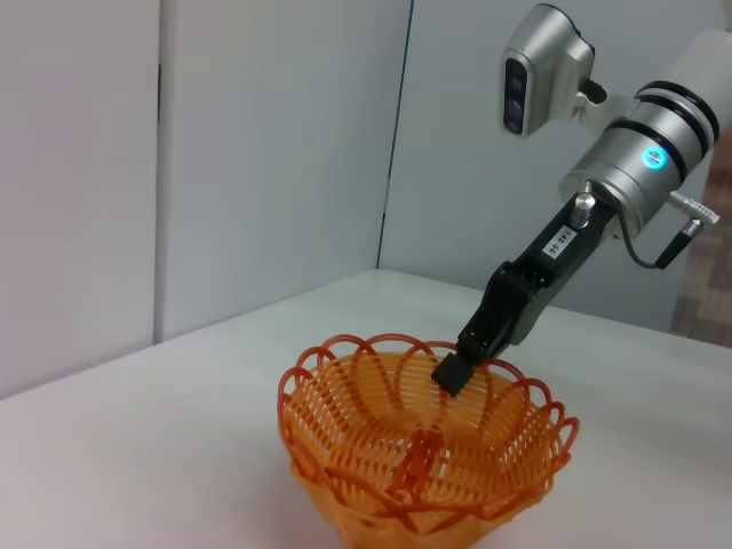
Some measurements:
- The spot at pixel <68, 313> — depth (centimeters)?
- 48.5 centimeters
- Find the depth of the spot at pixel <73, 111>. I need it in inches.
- 17.7 inches
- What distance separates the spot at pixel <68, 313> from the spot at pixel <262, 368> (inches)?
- 5.7 inches
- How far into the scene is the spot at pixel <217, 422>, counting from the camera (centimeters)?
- 45.1 centimeters
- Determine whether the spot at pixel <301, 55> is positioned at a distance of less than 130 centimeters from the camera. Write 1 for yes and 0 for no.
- 1
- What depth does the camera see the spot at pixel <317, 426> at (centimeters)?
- 38.6 centimeters
